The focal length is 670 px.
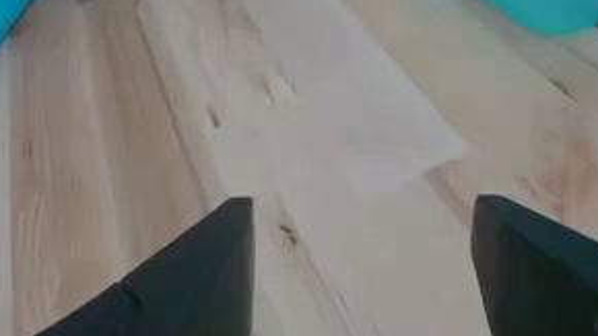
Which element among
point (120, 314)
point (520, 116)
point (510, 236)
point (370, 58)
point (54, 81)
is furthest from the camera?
point (54, 81)

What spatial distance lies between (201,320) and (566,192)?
181 mm

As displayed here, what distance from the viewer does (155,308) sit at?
0.069 meters

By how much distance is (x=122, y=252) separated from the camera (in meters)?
0.253

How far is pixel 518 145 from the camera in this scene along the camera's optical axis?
0.794ft

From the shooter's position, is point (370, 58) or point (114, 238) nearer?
point (114, 238)

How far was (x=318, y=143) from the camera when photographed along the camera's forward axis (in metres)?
0.267

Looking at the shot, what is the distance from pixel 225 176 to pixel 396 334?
0.320 ft

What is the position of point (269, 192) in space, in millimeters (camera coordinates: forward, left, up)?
(257, 11, -9)

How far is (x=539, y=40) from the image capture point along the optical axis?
0.277 m

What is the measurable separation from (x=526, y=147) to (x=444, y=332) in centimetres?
7.8

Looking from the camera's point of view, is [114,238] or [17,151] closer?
[114,238]

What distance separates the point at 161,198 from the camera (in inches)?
10.55

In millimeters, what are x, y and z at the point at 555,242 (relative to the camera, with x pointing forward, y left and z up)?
(85, -32, -9)

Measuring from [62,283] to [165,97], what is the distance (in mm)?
100

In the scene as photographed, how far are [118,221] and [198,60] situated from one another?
0.324ft

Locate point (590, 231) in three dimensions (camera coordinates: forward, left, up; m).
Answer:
(0.212, -0.092, -0.020)

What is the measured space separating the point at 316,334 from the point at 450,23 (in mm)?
159

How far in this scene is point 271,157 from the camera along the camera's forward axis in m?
0.268

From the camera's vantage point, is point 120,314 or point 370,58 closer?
point 120,314

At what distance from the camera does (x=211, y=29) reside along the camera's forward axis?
1.126ft

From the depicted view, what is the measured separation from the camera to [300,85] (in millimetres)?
296

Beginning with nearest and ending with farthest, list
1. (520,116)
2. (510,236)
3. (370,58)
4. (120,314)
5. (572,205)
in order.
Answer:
(120,314) < (510,236) < (572,205) < (520,116) < (370,58)
